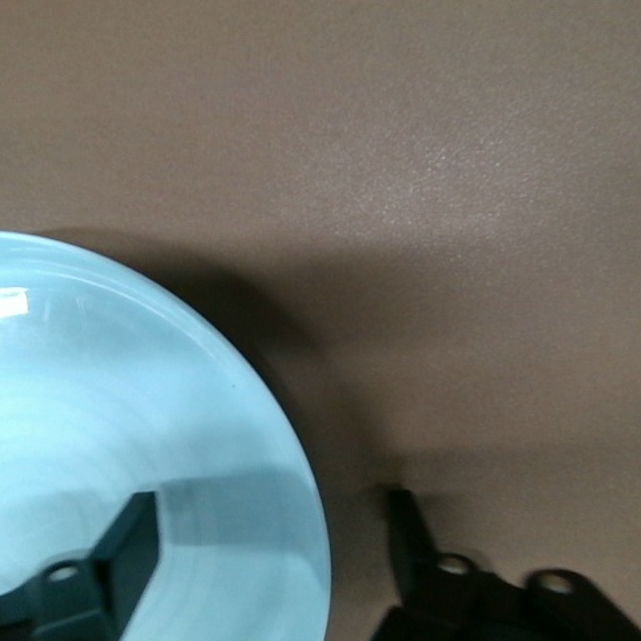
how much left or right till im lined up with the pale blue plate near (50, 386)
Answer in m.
0.067m to the left
